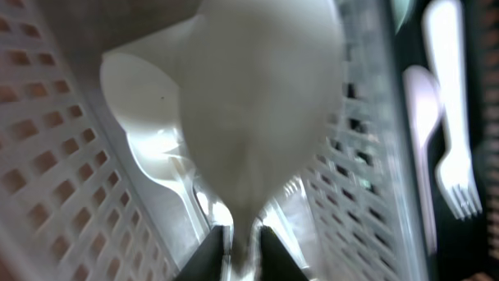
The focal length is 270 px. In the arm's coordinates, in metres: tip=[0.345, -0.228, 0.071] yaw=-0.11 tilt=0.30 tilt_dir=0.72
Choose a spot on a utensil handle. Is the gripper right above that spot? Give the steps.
Utensil handle: pixel (443, 14)
Spot straight below the gripper: (212, 171)
Error right in the picture ≈ 0.147 m
Error up in the picture ≈ 0.097 m
Picture right, in the arm's axes = (cos(yaw), sin(yaw)) = (cos(-0.11), sin(-0.11)) = (0.994, -0.110)
Picture up, in the arm's axes = (-sin(yaw), cos(yaw)) = (0.110, 0.994)
Move = error right × picture right + error up × picture up = 0.147 × (0.994, -0.110) + 0.097 × (0.110, 0.994) = (0.157, 0.080) m
New position = tip + move = (0.345, -0.228) + (0.157, 0.080) = (0.502, -0.148) m
Length of the move = √(0.157² + 0.080²) = 0.176 m
Lined up (within 0.02 m)? 0.176 ≥ 0.02, so no
